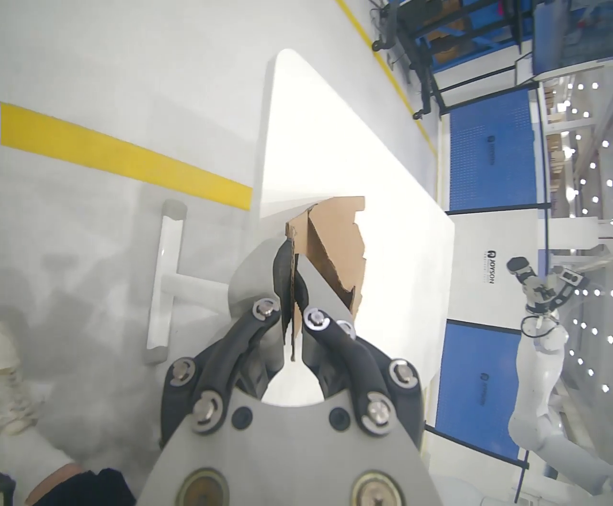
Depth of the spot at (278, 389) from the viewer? 0.218 metres
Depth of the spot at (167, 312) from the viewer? 0.693 metres
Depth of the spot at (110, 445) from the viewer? 0.581 metres
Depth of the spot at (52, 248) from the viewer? 0.513 metres
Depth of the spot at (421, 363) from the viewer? 0.673 metres
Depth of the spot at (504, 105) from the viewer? 2.689 metres
